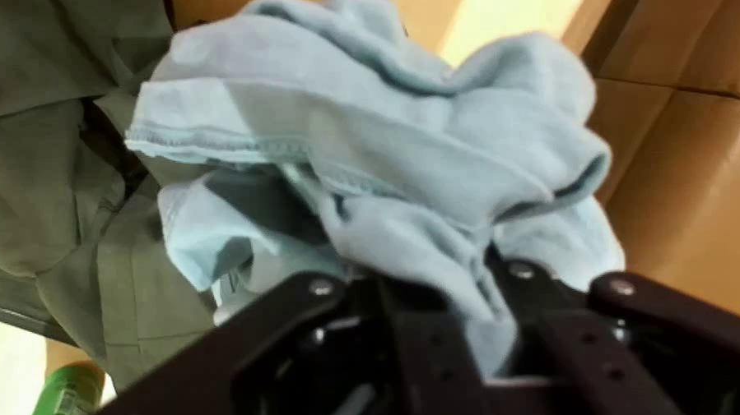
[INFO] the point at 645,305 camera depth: 0.120 m
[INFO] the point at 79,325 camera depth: 0.537 m
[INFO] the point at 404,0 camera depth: 0.669 m
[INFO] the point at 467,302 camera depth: 0.119 m
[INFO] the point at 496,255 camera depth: 0.140 m
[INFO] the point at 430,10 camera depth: 0.680 m
